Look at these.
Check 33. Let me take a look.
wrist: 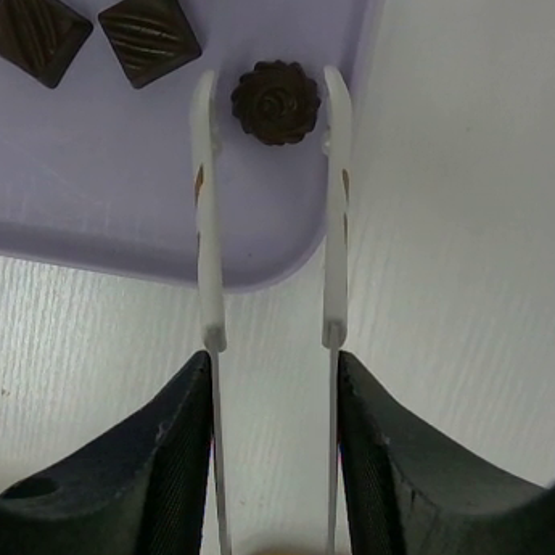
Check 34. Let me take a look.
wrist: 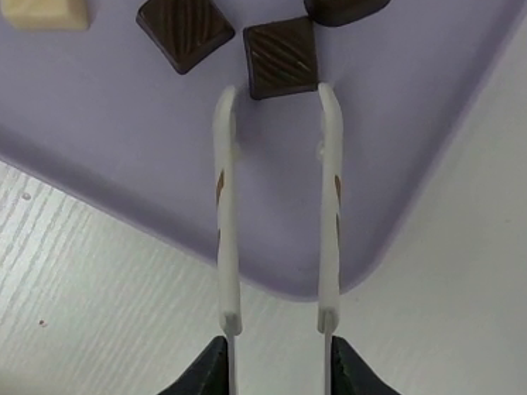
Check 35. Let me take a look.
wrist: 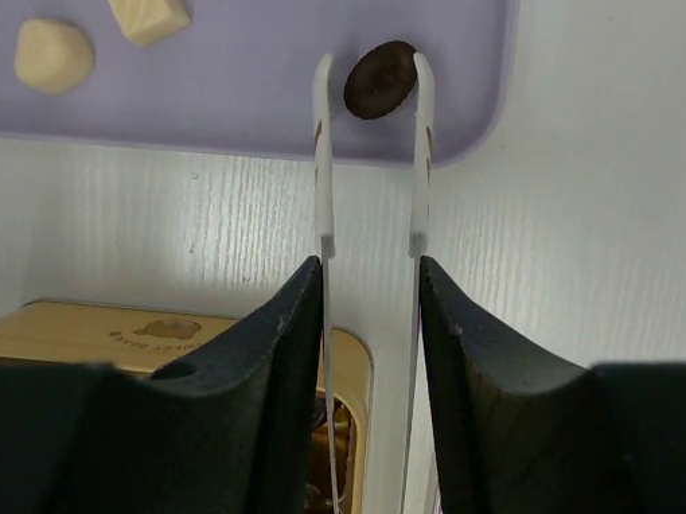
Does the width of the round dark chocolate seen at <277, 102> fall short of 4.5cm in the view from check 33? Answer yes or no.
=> yes
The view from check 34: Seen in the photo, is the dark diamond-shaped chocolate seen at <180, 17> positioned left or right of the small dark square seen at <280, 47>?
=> left
